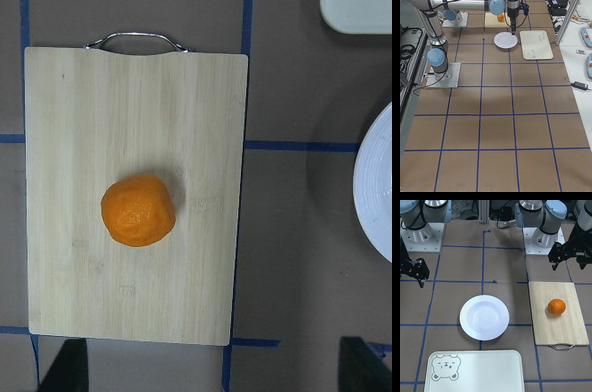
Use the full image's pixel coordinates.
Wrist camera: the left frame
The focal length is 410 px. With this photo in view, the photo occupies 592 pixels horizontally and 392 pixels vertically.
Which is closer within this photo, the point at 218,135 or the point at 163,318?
the point at 218,135

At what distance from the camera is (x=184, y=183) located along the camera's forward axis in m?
0.47

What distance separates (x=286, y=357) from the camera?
1.660 feet

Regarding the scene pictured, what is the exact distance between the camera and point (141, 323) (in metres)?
0.49

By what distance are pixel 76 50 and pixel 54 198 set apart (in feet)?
0.55

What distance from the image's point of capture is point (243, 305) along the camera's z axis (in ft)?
1.63

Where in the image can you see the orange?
[139, 210]

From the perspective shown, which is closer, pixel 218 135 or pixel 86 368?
pixel 86 368

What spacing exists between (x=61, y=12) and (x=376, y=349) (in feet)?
1.75

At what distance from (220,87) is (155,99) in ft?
0.24

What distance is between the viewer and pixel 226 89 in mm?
452

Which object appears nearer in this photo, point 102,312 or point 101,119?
point 101,119

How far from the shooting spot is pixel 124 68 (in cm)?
45.0

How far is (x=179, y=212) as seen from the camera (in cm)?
47.2

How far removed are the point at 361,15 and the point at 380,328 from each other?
1.167 feet

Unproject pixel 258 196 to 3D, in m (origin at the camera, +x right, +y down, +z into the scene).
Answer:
(0.071, 0.000, 0.477)

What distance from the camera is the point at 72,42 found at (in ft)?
1.48

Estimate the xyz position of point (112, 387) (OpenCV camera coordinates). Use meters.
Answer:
(-0.105, 0.241, 0.513)
